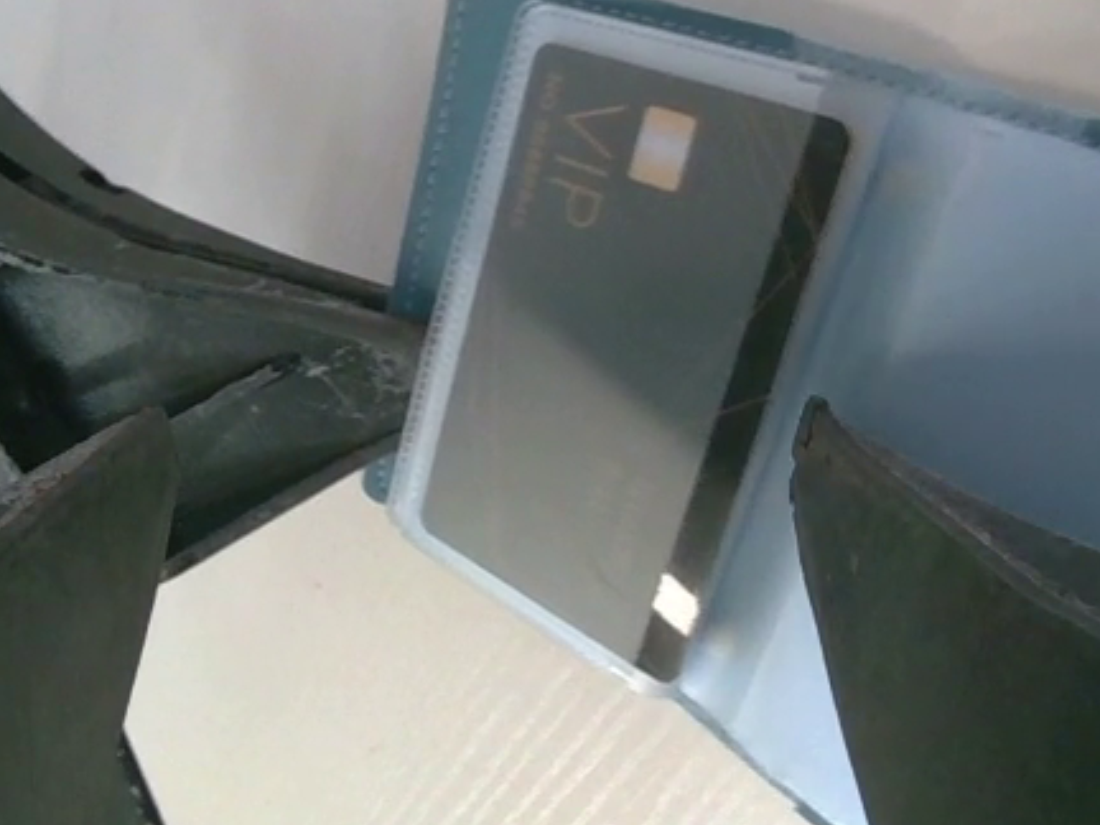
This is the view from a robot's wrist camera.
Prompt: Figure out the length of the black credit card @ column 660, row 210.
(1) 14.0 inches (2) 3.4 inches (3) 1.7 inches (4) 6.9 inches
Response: (2)

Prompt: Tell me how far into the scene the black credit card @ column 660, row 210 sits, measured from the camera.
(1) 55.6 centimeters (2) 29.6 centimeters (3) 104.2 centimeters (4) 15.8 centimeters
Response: (4)

